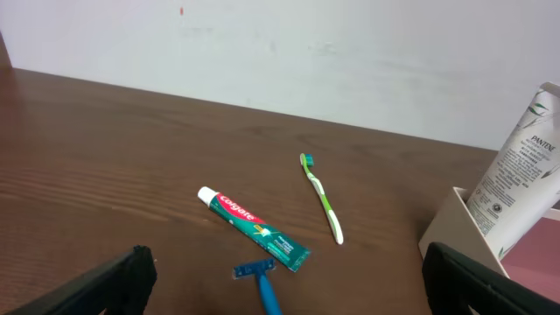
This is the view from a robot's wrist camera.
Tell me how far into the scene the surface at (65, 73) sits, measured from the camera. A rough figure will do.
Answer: approximately 59 cm
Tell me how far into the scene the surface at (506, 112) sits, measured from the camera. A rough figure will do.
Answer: approximately 59 cm
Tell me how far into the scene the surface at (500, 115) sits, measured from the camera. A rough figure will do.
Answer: approximately 60 cm
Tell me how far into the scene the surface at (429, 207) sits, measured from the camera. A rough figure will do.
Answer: approximately 42 cm
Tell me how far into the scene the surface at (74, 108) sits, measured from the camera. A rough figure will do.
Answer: approximately 49 cm
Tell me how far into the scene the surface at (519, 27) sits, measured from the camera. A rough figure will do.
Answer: approximately 51 cm
